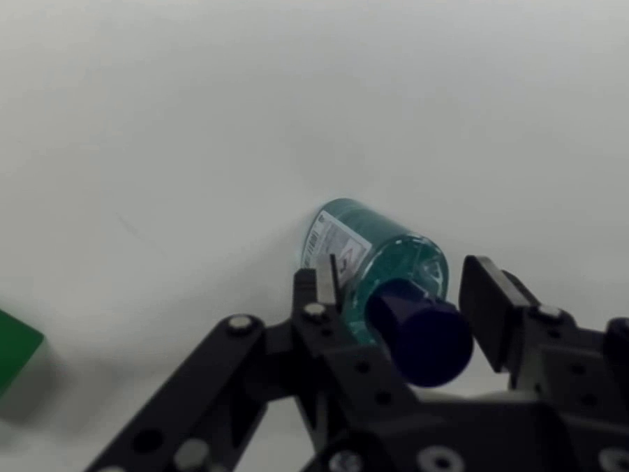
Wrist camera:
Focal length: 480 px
Of the spot at pixel [198, 469] and the spot at pixel [218, 67], the one in front from the camera's view is the spot at pixel [198, 469].
From where the picture was taken, the spot at pixel [301, 172] is about 22.4 cm away.
The spot at pixel [39, 459] appears at a camera distance of 23.2 cm.
The distance from the camera to the spot at pixel [210, 56] is 20.6 cm.
Looking through the camera, the spot at pixel [539, 348] is about 10.4 cm away.
The spot at pixel [53, 119] appears at a camera distance of 20.0 cm.
